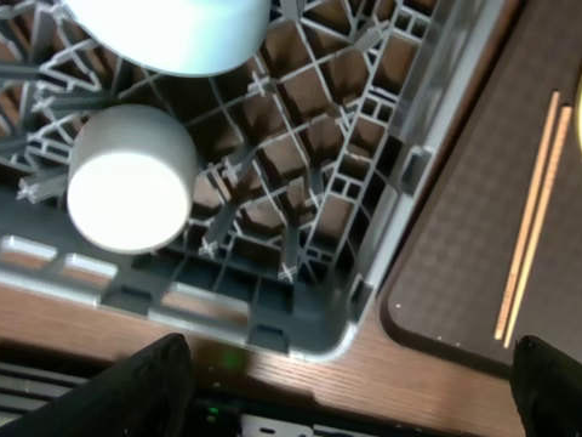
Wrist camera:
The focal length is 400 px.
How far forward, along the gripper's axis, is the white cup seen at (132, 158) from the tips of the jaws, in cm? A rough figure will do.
12 cm.
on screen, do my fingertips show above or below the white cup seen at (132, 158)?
Below.
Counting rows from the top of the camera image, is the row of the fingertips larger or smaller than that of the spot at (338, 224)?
Larger.
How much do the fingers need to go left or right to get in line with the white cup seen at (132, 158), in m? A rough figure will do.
0.11 m to the left.
